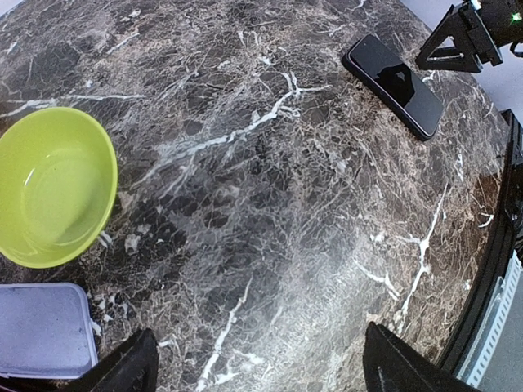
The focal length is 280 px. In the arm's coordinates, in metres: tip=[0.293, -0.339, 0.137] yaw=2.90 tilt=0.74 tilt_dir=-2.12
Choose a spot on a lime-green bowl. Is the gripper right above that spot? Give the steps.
Lime-green bowl: at (59, 171)
Where the gripper would land: (219, 308)
Offset right in the picture ≈ -0.136 m
Offset up in the picture ≈ 0.099 m
Picture right, in the arm's axes = (cos(yaw), sin(yaw)) = (cos(2.90), sin(2.90)) = (-0.971, 0.239)
Picture up, in the arm's axes = (-sin(yaw), cos(yaw)) = (-0.239, -0.971)
Move = offset right · picture right + offset up · picture up = -0.136 · (-0.971, 0.239) + 0.099 · (-0.239, -0.971) = (0.108, -0.129) m
New position = tip + move = (0.293, -0.339) + (0.108, -0.129) = (0.401, -0.468) m
Length of the move = √(0.108² + (-0.129)²) = 0.168 m
Lined up (within 0.02 m)? 0.168 ≥ 0.02, so no
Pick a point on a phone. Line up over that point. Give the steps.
Phone: at (369, 60)
Where the gripper would land: (219, 308)
Offset right in the picture ≈ 0.174 m
Offset up in the picture ≈ 0.272 m
Picture right, in the arm's axes = (cos(yaw), sin(yaw)) = (cos(2.90), sin(2.90)) = (-0.971, 0.239)
Picture up, in the arm's axes = (-sin(yaw), cos(yaw)) = (-0.239, -0.971)
Move = offset right · picture right + offset up · picture up = 0.174 · (-0.971, 0.239) + 0.272 · (-0.239, -0.971) = (-0.234, -0.223) m
New position = tip + move = (0.293, -0.339) + (-0.234, -0.223) = (0.059, -0.562) m
Length of the move = √((-0.234)² + (-0.223)²) = 0.323 m
Already lined up (within 0.02 m)? 0.323 ≥ 0.02, so no
